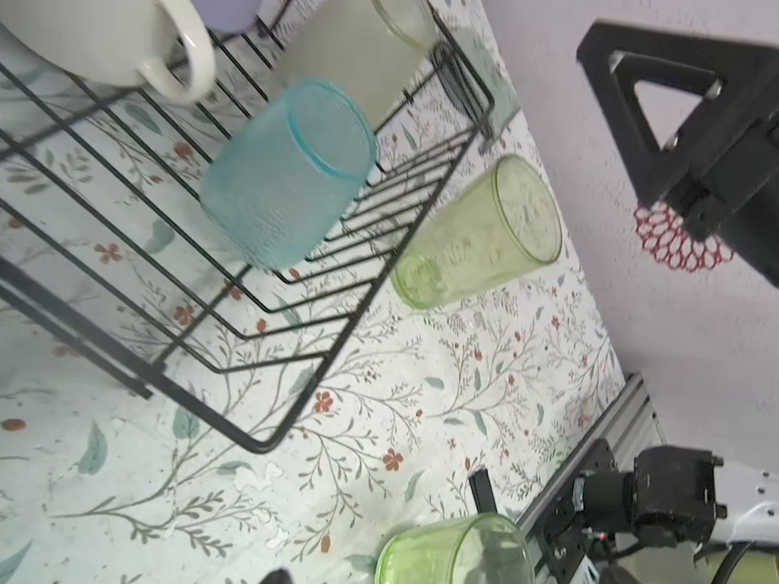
Switching this landscape shot to portrait by rotating it 90 degrees to the left, is the white mug above or below the teal tumbler?
Below.
Seen from the camera, in which direction would pushing the teal tumbler sideways never bring it nearer to the white mug: left or right?
Right.
